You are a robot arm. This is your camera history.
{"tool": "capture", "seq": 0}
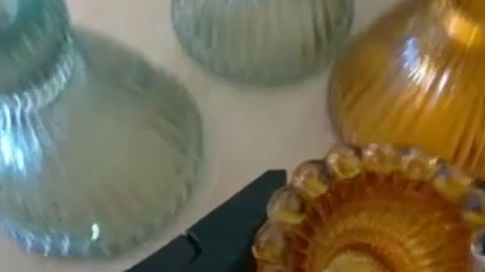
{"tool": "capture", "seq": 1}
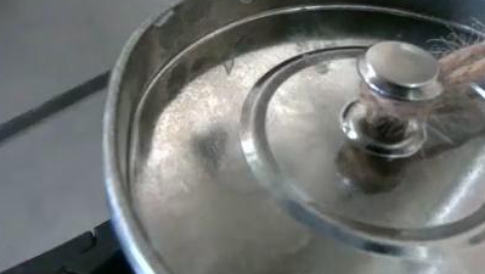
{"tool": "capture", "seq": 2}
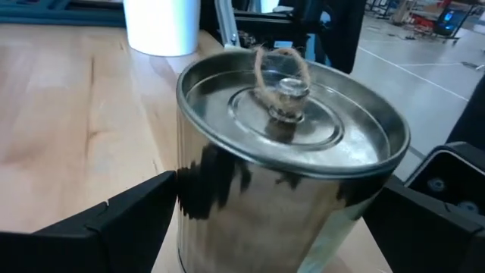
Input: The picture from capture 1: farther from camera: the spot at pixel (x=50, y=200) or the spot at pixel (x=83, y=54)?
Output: spot at pixel (x=83, y=54)
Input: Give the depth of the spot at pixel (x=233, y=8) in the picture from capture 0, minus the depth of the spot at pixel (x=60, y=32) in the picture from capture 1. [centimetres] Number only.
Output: -164.8
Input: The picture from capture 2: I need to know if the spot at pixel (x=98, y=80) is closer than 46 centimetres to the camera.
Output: Yes.
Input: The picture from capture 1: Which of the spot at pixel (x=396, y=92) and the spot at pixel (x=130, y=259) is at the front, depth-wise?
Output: spot at pixel (x=130, y=259)
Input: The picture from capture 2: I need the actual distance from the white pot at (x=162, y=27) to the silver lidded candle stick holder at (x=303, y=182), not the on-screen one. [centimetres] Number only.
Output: 30.8
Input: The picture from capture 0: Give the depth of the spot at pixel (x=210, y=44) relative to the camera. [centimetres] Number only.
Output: 17.9
